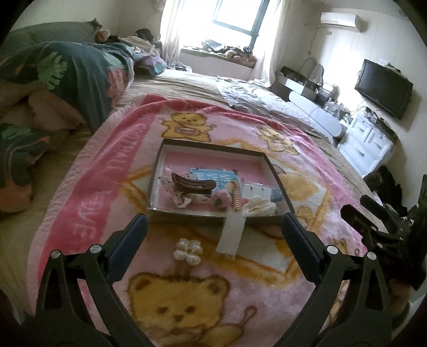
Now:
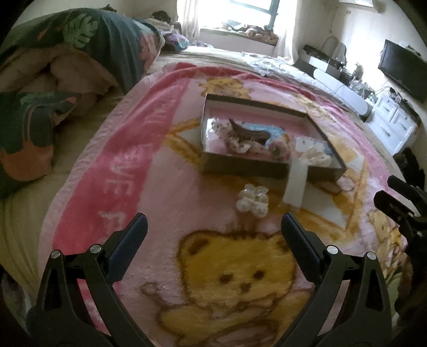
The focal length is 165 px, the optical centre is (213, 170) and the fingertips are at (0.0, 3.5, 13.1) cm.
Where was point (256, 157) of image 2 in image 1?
[197, 209]
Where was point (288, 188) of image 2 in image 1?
[221, 241]
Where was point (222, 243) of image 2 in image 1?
[160, 283]
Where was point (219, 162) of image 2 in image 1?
[162, 215]
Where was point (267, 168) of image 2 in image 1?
[205, 220]
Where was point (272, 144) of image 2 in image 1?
[215, 195]
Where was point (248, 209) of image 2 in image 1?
[183, 258]
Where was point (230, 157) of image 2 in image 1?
[170, 213]
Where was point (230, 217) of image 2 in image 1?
[168, 263]
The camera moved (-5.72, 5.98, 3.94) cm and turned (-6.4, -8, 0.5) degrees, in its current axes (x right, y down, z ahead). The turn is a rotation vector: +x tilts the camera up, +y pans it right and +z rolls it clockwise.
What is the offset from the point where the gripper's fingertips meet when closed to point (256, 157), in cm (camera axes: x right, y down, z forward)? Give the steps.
Same point in image 1: (197, 209)
Lens distortion: small
Corrected for the turn = (197, 209) rotated by (6.4, 8, -0.5) degrees = (220, 190)
Parallax in x = 220 - 256 = -36 px
Pixels from centre = 220 - 213 = 7 px
Depth = (focal length * move right - pixels from centre * move ahead) / parallax = (165 * (-5.72) - 7 * 3.94) / (-36) = (-943.8 - 27.58) / (-36) = -971.38 / (-36) = 27.0 cm
Right of the camera ≈ 7.3 cm
Down from the camera ≈ -2.2 cm
From the fingertips = (right, down, depth) - fingertips = (7.3, -2.2, 27.0) - (0.0, 3.5, 13.1) = (7.3, -5.7, 13.9) cm
Would the fingertips close on that exact spot? no
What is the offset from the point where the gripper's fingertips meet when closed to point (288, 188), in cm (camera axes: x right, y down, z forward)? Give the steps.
Same point in image 1: (221, 241)
Lens distortion: too large to triangulate
Estimated depth ≈ 22.0 cm
Right of the camera ≈ 10.9 cm
Down from the camera ≈ 2.7 cm
From the fingertips = (right, down, depth) - fingertips = (10.9, 2.7, 22.0) - (0.0, 3.5, 13.1) = (10.9, -0.8, 8.9) cm
Would the fingertips close on that exact spot? no
